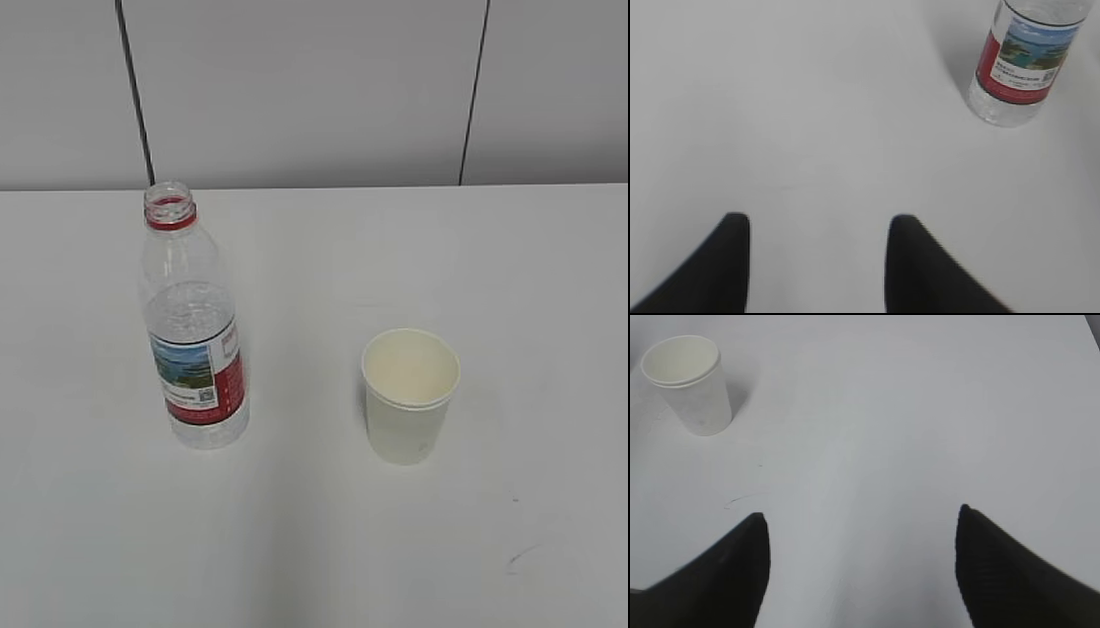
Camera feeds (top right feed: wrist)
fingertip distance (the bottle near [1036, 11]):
0.30 m
